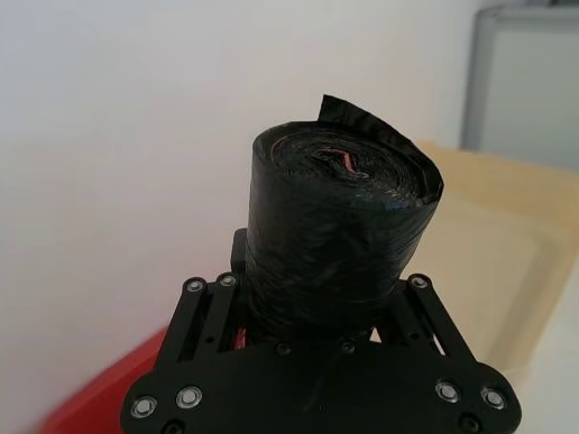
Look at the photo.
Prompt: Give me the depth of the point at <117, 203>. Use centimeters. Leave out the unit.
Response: 31.2

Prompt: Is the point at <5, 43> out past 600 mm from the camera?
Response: No.

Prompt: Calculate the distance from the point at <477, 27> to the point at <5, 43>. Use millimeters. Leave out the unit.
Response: 819

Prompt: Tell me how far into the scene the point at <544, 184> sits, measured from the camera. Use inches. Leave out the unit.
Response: 22.7

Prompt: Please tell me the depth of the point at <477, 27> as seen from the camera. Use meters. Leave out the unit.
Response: 0.819

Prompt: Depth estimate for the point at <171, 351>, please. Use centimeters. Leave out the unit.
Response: 13.2

